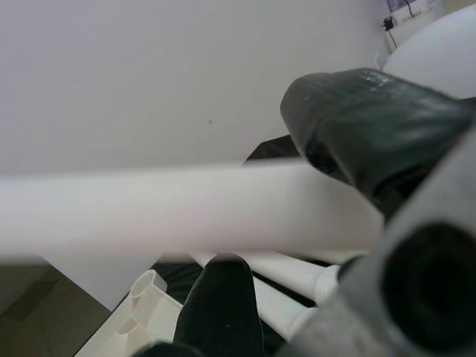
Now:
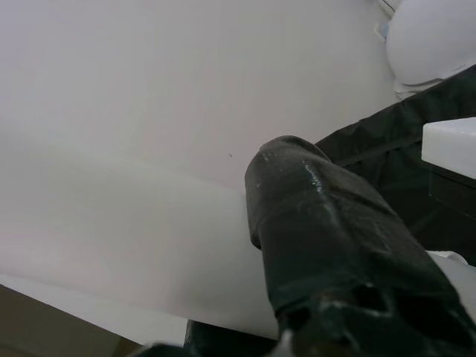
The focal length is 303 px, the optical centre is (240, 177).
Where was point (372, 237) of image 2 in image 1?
on the gripper
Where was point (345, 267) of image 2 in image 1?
on the gripper
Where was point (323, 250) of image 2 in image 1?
on the gripper
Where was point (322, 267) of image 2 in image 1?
on the gripper
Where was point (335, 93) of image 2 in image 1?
hidden
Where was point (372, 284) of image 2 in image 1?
on the gripper
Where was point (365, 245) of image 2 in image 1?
on the gripper
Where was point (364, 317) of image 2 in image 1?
on the gripper
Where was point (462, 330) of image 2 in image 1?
on the gripper
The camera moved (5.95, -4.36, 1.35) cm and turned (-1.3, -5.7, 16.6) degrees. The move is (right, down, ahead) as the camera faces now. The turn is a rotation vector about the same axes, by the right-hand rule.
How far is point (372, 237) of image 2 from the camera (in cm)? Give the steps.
In image 1: it moves with the camera, so can't triangulate
Depth ≈ 7.3 cm
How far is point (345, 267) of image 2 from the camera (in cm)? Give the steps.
In image 1: it moves with the camera, so can't triangulate
Depth ≈ 6.3 cm
